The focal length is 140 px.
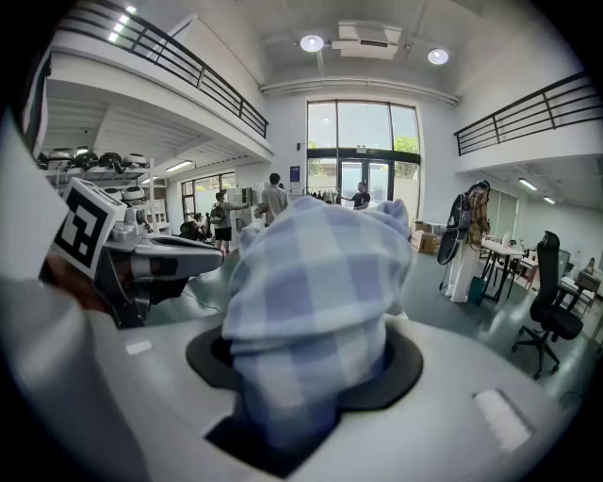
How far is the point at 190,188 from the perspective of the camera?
513.9 cm

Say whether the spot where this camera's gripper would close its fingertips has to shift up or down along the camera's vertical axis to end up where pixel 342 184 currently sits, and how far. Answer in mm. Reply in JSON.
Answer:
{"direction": "up", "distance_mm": 1613}

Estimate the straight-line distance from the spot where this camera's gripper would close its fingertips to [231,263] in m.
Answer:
2.73

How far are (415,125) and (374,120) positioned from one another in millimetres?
1309

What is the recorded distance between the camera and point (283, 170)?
3.87 metres

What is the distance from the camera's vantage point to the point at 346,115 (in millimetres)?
3381

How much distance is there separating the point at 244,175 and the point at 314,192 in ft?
7.68

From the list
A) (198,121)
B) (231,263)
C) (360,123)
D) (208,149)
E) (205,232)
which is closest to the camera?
(198,121)

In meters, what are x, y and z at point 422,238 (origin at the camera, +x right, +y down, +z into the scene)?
(2.887, 0.007, 2.852)

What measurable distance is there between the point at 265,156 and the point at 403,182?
13.056 ft

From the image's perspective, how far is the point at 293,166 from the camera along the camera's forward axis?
378.5cm

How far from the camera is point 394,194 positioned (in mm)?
3602

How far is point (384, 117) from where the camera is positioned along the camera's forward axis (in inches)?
123.14

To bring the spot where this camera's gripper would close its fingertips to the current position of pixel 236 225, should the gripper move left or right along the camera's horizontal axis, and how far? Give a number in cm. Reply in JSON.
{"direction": "left", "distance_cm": 206.8}

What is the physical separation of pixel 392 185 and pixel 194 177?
23.729 feet

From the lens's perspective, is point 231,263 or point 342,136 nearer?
point 231,263

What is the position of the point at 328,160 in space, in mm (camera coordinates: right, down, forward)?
(734, -2291, 3837)

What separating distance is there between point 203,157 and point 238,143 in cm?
215.1

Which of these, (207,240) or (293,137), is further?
(207,240)

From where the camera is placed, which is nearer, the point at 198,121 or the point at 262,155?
the point at 198,121

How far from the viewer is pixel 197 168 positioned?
4.53 meters

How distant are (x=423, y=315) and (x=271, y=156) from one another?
474.3 centimetres

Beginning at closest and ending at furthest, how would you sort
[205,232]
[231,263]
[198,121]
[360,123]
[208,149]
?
[198,121]
[231,263]
[208,149]
[360,123]
[205,232]

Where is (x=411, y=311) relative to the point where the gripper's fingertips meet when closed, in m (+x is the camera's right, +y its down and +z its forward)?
(1.188, 0.745, 1.128)

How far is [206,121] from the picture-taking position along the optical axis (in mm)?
1547

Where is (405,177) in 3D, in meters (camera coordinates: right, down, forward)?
(2.970, -1.773, 3.422)

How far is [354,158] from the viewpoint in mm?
3615
